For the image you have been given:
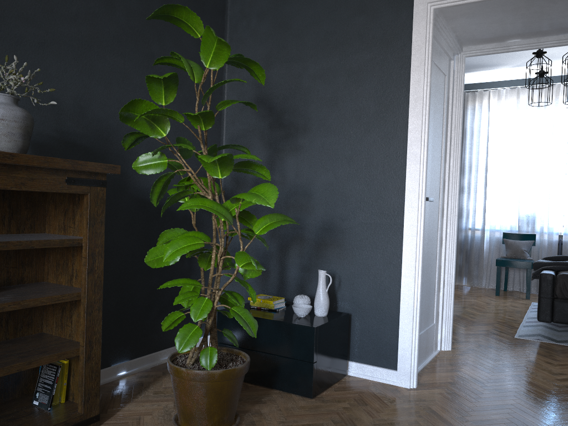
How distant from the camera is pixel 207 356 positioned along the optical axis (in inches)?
83.4

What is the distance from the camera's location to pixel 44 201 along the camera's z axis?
2333 millimetres

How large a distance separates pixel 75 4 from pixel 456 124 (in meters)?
2.61

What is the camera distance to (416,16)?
9.19 ft

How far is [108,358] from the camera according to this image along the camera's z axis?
2.76m

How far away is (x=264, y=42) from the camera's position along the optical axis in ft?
11.1

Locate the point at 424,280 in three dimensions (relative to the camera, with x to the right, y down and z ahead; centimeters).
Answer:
(93, 40, 324)

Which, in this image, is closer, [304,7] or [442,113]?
[304,7]

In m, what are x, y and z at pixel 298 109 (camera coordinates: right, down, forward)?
(0.09, -0.73, 3.24)

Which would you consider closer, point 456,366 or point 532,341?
point 456,366

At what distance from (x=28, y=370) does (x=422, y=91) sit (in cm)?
250

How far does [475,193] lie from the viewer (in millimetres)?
6960

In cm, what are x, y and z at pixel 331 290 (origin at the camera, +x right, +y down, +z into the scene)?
(30, 44, 312)

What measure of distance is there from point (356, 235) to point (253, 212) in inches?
30.8

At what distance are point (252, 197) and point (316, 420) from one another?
120cm

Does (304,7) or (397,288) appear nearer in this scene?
(397,288)

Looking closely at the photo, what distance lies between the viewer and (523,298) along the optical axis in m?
6.13

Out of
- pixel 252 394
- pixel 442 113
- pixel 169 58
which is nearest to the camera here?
pixel 169 58

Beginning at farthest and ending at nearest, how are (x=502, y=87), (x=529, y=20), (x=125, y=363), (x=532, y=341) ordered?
(x=502, y=87), (x=532, y=341), (x=529, y=20), (x=125, y=363)

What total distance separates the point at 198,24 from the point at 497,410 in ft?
8.00

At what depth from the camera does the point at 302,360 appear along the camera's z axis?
262 cm

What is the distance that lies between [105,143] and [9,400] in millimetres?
1340

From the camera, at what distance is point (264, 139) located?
3.37m
